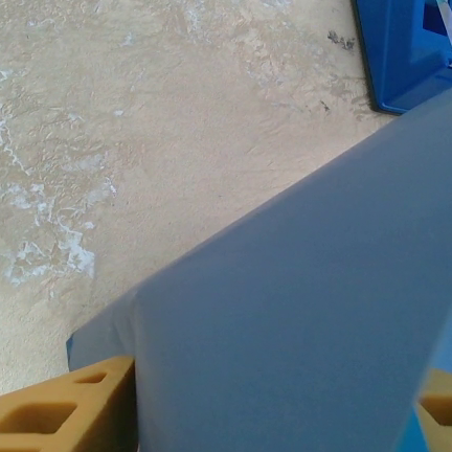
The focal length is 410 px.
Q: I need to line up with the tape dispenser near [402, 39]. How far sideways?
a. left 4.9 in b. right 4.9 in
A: b
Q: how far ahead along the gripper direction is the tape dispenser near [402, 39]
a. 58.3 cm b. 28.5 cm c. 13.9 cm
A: b
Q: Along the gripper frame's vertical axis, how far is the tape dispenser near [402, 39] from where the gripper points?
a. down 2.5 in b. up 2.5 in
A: b
